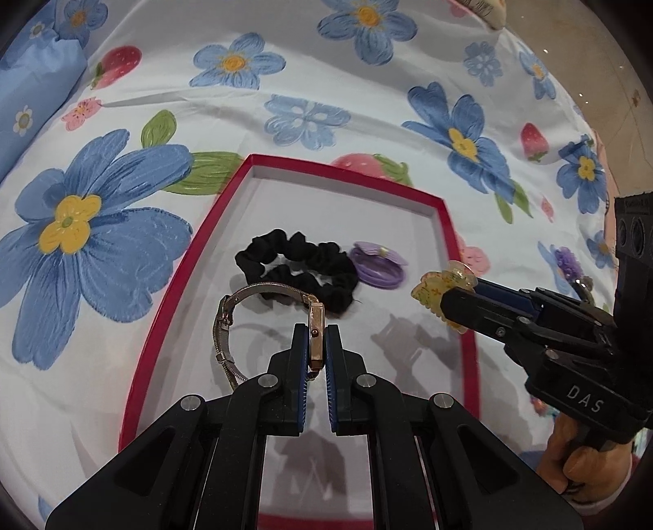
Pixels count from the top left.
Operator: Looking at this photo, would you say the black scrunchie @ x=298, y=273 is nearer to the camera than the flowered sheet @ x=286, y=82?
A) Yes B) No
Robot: A)
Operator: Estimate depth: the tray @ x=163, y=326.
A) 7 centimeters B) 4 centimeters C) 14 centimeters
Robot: C)
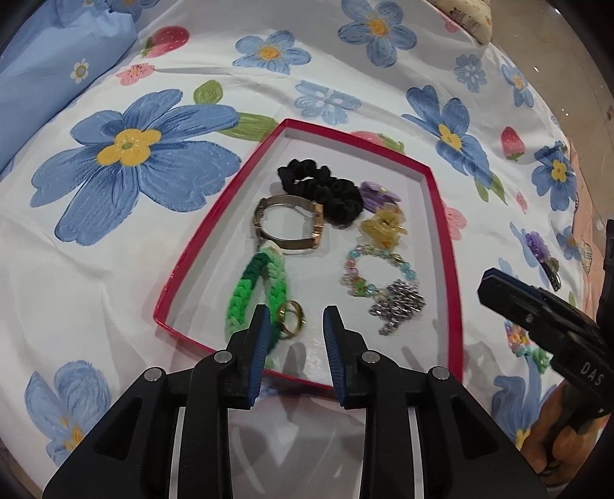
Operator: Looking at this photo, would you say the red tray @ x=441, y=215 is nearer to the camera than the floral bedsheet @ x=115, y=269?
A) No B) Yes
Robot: A)
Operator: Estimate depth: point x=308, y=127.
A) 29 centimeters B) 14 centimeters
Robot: A)
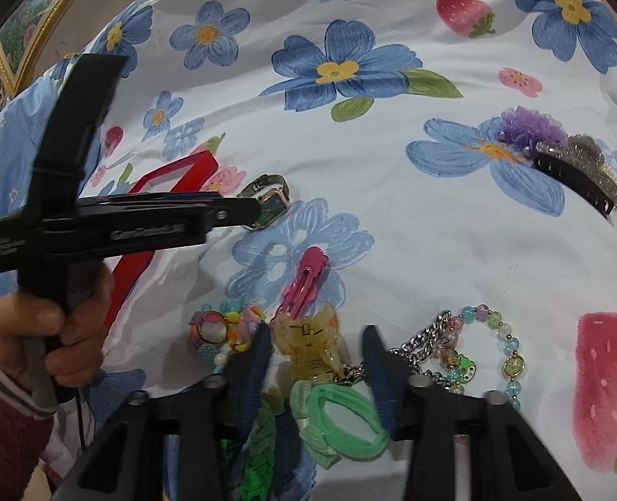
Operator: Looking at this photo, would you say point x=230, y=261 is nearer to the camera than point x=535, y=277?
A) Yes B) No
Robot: B)
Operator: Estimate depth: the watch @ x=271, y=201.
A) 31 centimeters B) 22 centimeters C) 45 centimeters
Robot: B)
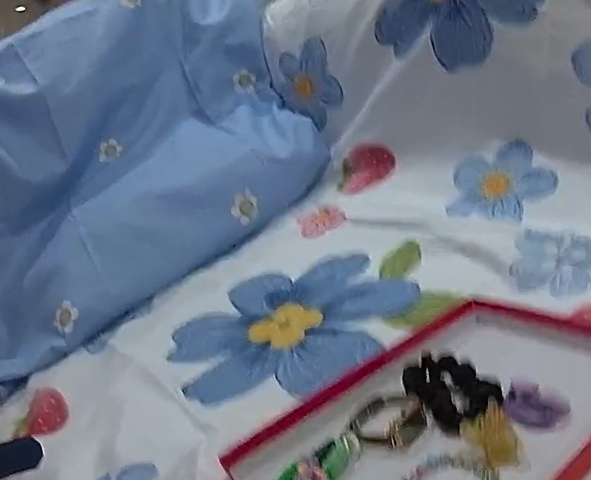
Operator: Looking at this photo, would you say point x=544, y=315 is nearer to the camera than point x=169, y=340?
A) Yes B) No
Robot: A)
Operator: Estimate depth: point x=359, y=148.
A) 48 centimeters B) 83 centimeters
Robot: B)
